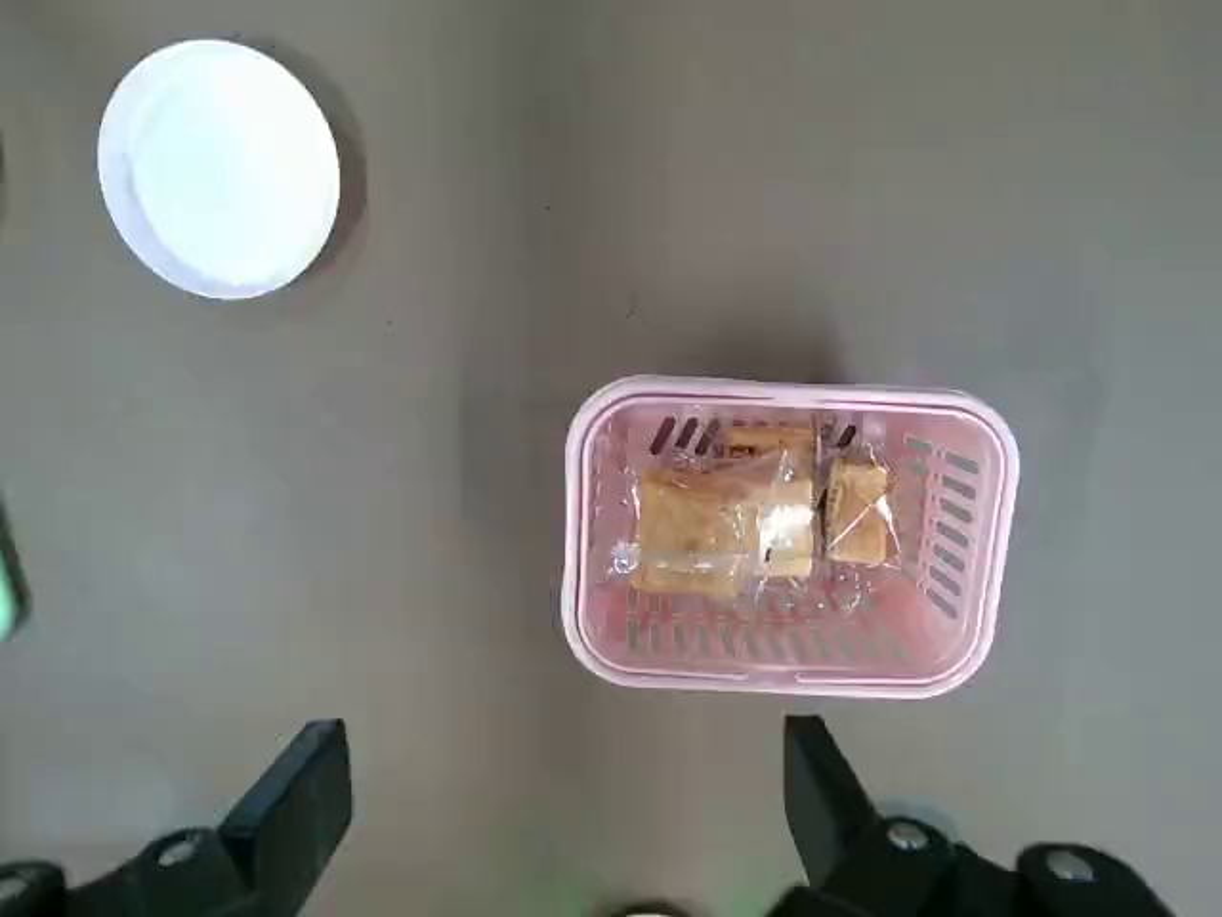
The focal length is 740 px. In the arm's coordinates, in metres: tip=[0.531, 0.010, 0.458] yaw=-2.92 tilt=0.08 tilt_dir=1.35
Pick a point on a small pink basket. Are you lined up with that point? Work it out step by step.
Small pink basket: pixel (783, 537)
Spot straight below the gripper: (622, 429)
Error right in the image ≈ 0.111 m
Error up in the image ≈ -0.061 m
Image right, in the arm's axes = (cos(yaw), sin(yaw)) = (cos(-2.92), sin(-2.92)) = (-0.976, -0.220)
Image up, in the arm's axes = (-sin(yaw), cos(yaw)) = (0.220, -0.976)
Move = error right * image right + error up * image up = 0.111 * (-0.976, -0.220) + (-0.061) * (0.220, -0.976) = (-0.122, 0.035) m
New position = tip + move = (0.531, 0.010) + (-0.122, 0.035) = (0.409, 0.045) m
Distance to move = sqrt((-0.122)^2 + 0.035^2) = 0.127 m
Lined up (within 0.02 m)? 0.127 >= 0.02, so no
